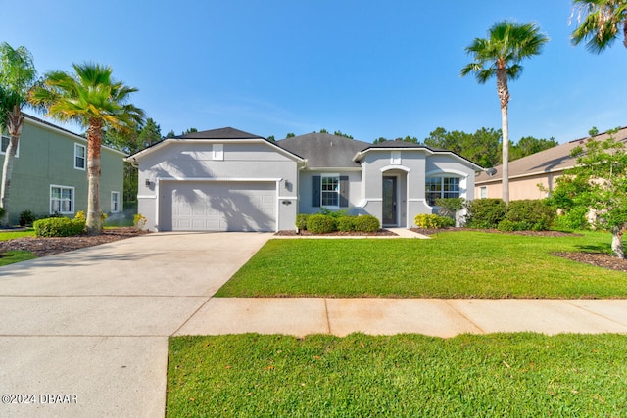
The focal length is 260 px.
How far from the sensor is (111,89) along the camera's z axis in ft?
33.5

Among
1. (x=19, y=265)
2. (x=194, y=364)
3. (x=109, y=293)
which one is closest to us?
(x=194, y=364)

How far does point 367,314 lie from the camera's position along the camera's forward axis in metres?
3.50

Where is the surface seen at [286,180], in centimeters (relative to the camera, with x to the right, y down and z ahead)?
(-124, -130, 1201)

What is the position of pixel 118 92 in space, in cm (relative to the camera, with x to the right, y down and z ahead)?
(-792, -472, 1061)

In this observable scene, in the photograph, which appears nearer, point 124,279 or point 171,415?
point 171,415

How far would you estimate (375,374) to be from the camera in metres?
2.25

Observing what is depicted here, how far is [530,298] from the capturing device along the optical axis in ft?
13.5

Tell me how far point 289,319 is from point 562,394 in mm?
2600

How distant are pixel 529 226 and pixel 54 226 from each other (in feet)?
64.4

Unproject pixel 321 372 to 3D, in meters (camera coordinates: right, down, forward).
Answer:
(0.07, 1.42, 2.28)

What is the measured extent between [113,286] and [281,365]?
392 cm

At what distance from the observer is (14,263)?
6.04 meters

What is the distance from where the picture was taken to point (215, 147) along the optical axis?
39.6 feet

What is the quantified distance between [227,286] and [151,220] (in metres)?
9.55

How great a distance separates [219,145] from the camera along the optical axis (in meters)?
12.1

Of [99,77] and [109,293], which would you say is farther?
[99,77]

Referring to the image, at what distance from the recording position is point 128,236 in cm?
1055

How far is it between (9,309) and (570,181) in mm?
11877

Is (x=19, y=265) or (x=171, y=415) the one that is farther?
(x=19, y=265)

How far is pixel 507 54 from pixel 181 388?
1827 centimetres

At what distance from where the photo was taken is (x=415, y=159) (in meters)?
13.1

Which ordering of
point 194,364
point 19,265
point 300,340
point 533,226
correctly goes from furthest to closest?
1. point 533,226
2. point 19,265
3. point 300,340
4. point 194,364
